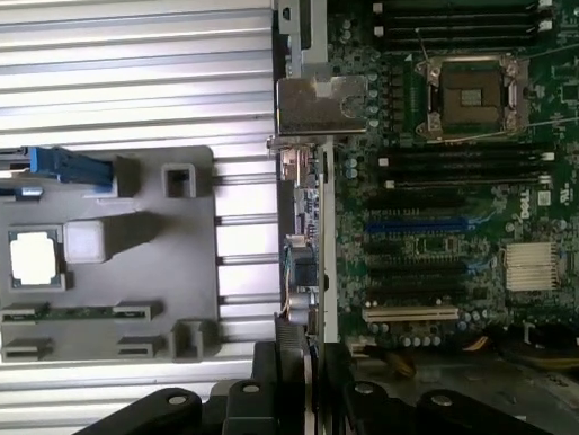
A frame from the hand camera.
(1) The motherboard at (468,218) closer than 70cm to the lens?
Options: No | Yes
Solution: Yes
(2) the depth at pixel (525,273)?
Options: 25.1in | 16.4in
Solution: 16.4in
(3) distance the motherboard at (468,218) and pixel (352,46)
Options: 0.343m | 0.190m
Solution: 0.190m
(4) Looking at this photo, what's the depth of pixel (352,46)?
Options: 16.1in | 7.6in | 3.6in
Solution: 16.1in
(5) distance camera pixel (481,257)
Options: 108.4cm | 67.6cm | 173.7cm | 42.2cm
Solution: 42.2cm
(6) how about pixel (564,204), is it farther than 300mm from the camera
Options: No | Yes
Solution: Yes
